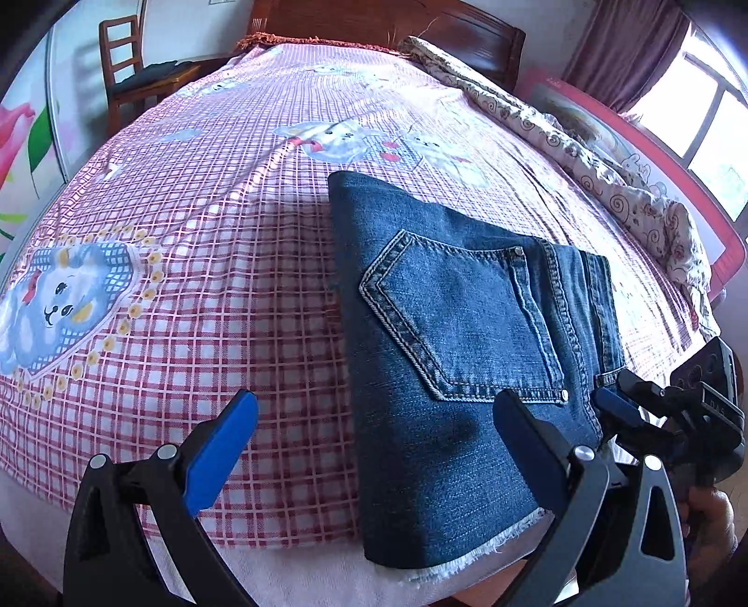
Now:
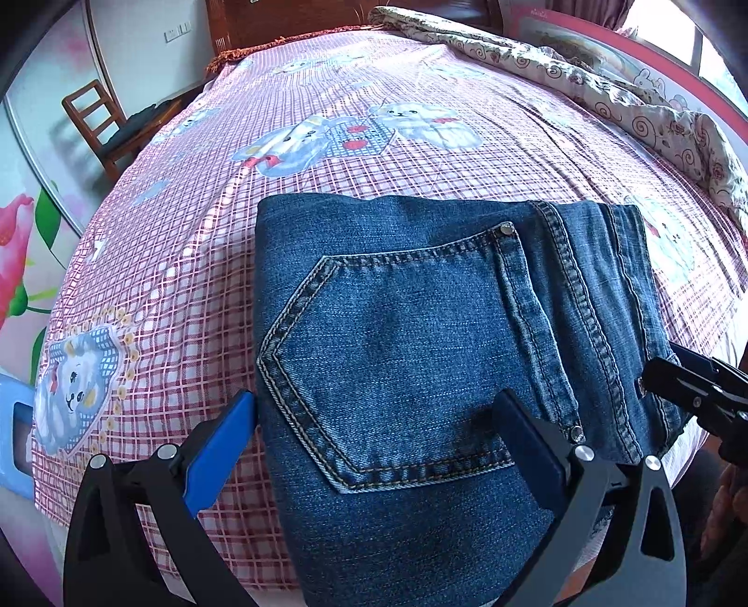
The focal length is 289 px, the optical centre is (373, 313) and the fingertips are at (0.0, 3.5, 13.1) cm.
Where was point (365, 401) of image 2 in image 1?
[450, 330]
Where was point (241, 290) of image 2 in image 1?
[296, 242]
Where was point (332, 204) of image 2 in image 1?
[405, 195]
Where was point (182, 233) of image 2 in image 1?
[224, 180]
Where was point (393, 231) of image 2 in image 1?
[443, 230]
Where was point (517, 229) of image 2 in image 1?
[525, 253]
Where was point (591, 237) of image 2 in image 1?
[572, 271]
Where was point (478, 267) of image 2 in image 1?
[499, 271]
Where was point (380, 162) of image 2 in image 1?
[413, 178]
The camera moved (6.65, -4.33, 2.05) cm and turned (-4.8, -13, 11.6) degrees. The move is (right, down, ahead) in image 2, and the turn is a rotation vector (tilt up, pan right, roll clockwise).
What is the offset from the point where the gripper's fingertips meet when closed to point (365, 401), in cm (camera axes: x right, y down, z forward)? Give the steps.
In image 1: (450, 330)
Lens distortion: small
With the camera's turn undone = (450, 330) rotated by (4.8, 13, -11.6) degrees = (525, 282)
Disparity in x = 525 - 365 = 160 px
Pixels from centre = 525 - 373 = 152 px
Depth = (focal length * move right - pixels from centre * move ahead) / disparity = (289 * 6.65 - 152 * 2.05) / 160 = (1921.85 - 311.6) / 160 = 1610.25 / 160 = 10.1 cm
Right of the camera = (x - centre x) * depth / focal length = (365 - 373) * 10.1 / 289 = -0.3 cm
Down from the camera = (y - centre y) * depth / focal length = (401 - 313) * 10.1 / 289 = 3.1 cm
From the fingertips = (right, down, depth) - fingertips = (-0.3, 3.1, 10.1) - (0.0, 3.5, 13.1) = (-0.3, -0.4, -3.0) cm
Is that point where the fingertips would close? maybe
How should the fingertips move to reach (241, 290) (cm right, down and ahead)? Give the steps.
In image 1: (296, 242)
Lens distortion: small
With the camera's turn undone = (296, 242) rotated by (4.8, 13, -11.6) degrees = (347, 229)
Disparity in x = 347 - 241 = 106 px
Pixels from centre = 347 - 373 = -26 px
Depth = (focal length * move right - pixels from centre * move ahead) / disparity = (289 * 6.65 - (-26) * 2.05) / 106 = (1921.85 - (-53.3)) / 106 = 1975.15 / 106 = 18.6 cm
Right of the camera ≈ -9.2 cm
Down from the camera ≈ -1.6 cm
From the fingertips = (right, down, depth) - fingertips = (-9.2, -1.6, 18.6) - (0.0, 3.5, 13.1) = (-9.2, -5.1, 5.5) cm
Is that point where the fingertips would close? no
